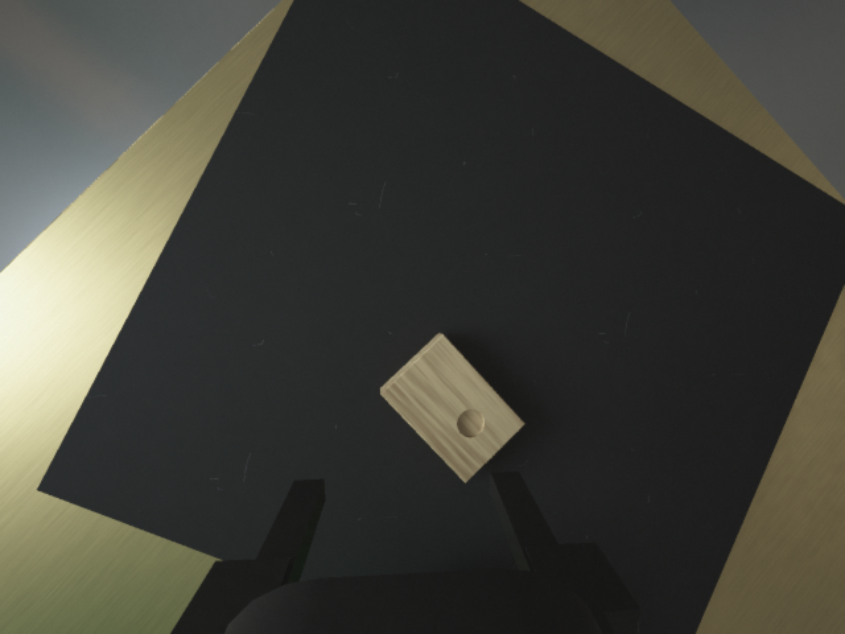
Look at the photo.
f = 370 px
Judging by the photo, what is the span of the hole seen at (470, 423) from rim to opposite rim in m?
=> ~0.017 meters
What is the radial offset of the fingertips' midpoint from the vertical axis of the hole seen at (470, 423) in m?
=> ~0.043 meters
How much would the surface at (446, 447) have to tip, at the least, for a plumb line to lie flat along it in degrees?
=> ~90 deg
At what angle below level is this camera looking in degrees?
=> ~83 deg
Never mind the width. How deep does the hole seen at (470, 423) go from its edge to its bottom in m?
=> ~0.003 meters
